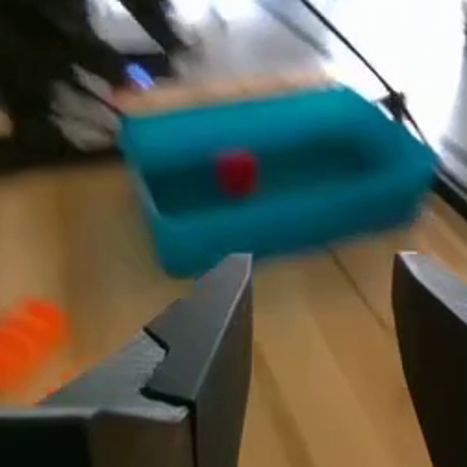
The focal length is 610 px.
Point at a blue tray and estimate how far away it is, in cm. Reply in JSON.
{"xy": [302, 215], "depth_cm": 48.0}
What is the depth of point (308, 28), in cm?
359.9
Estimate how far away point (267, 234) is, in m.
0.479
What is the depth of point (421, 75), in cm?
316.6
